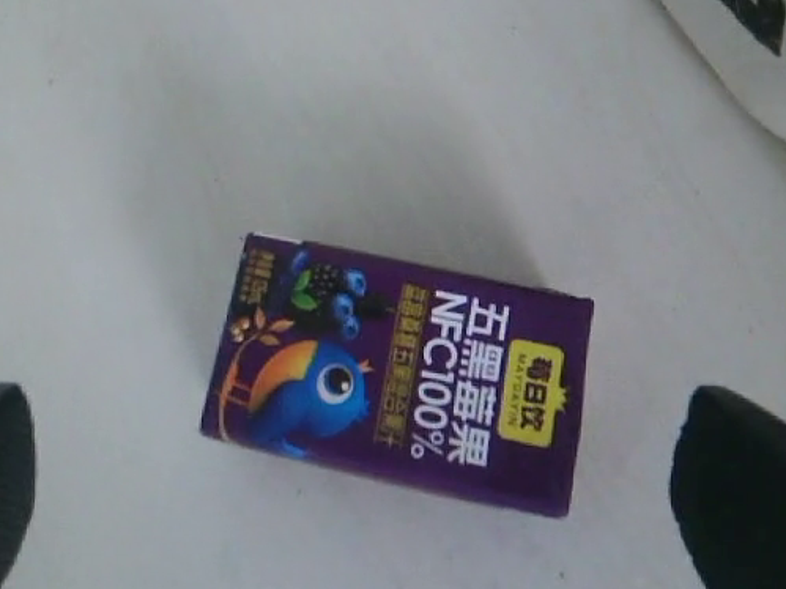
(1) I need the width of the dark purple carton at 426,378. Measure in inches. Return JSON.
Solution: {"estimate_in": 2.0}
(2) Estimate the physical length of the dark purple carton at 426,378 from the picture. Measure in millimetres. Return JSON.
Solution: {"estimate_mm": 85}
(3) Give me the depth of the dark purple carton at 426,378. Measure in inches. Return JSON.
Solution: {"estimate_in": 7.2}
